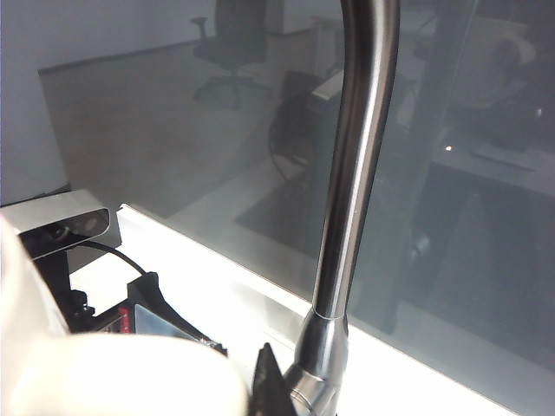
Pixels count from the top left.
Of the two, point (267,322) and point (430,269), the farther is point (267,322).
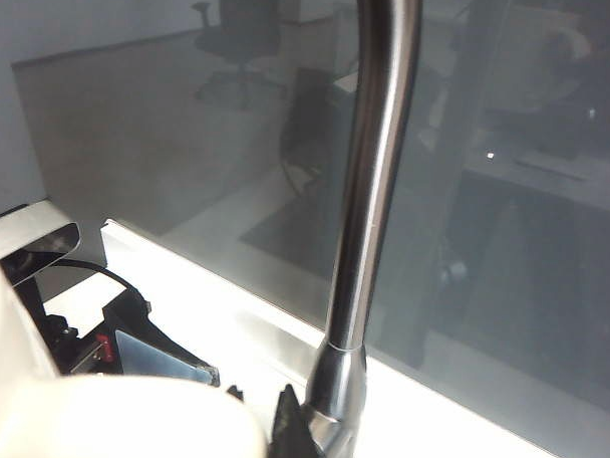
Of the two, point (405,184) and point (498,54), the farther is point (405,184).
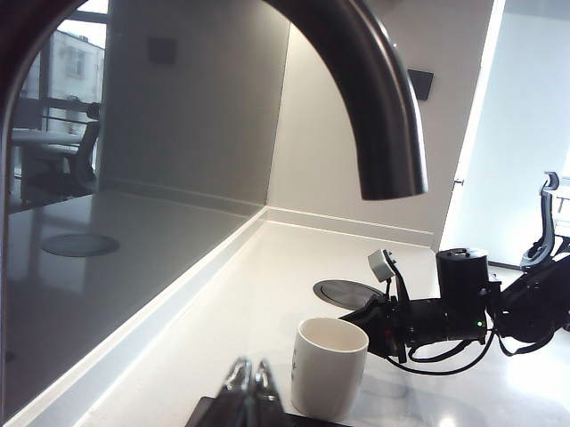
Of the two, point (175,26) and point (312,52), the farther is point (312,52).
